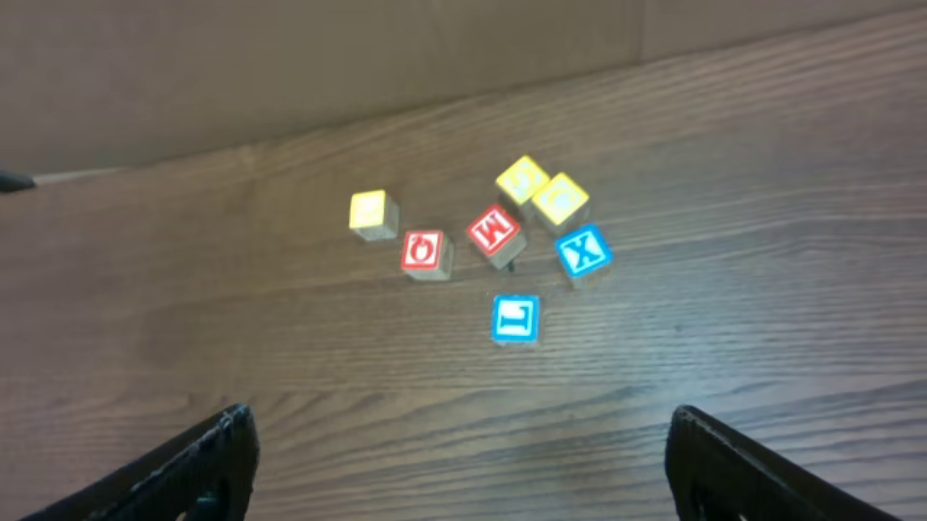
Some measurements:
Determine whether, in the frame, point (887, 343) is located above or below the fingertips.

above

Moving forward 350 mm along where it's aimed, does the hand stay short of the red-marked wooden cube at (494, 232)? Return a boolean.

false

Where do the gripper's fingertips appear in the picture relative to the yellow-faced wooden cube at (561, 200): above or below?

below

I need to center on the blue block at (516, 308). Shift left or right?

right

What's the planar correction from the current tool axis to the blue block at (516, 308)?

right by 37 mm, down by 90 mm

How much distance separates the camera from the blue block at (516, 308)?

313 mm

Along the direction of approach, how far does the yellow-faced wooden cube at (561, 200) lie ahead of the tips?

244 mm

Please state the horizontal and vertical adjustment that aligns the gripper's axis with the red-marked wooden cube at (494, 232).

right by 24 mm, down by 52 mm

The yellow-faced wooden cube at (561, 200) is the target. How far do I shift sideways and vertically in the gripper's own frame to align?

right by 70 mm, down by 28 mm

